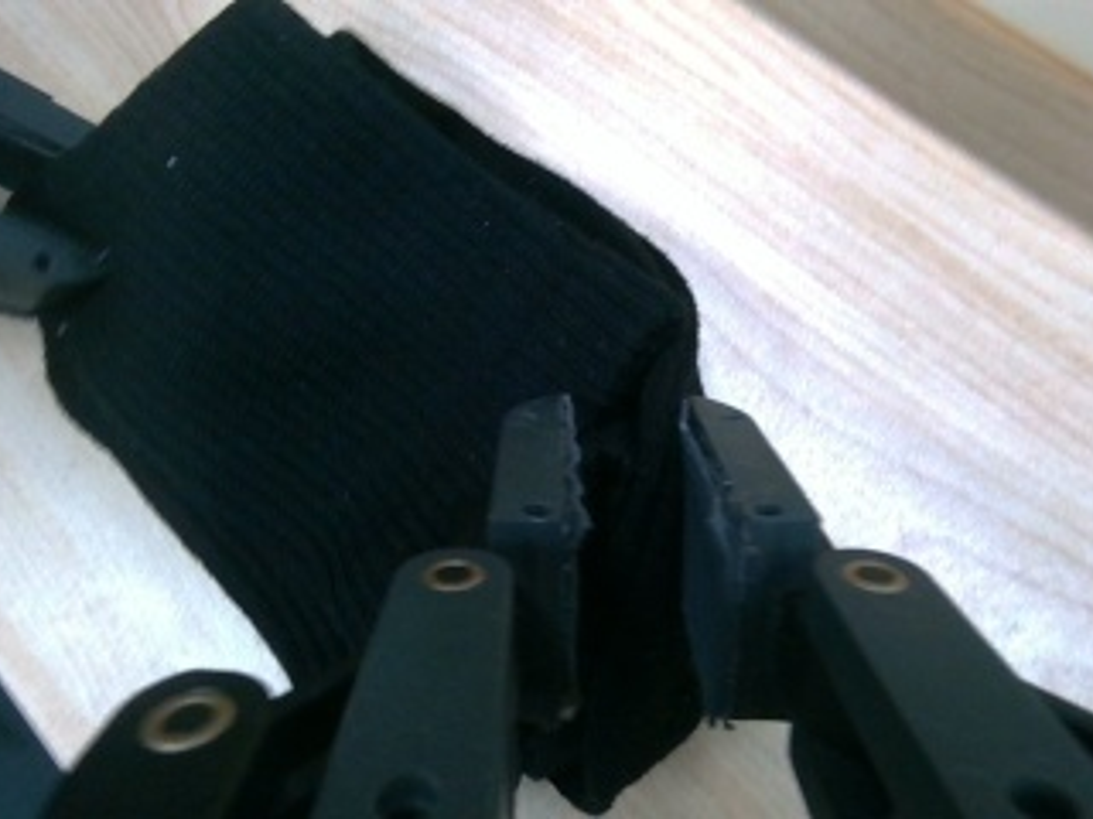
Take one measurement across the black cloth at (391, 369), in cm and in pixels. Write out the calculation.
True size ≈ 12.9 cm
Edges: (140, 90), (694, 707)
Size in the image = √((694 - 140)² + (707 - 90)²) = 829 px
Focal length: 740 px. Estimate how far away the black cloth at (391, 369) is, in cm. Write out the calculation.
Distance from the camera = focal length · true size / size in the image = 740 · 12.9 / 829 = 11.5 cm
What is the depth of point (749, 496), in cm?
7.4
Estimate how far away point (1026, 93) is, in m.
0.13
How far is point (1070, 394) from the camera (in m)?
0.12
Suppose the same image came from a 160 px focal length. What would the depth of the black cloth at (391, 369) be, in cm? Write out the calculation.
Distance from the camera = focal length · true size / size in the image = 160 · 12.9 / 829 = 2.5 cm
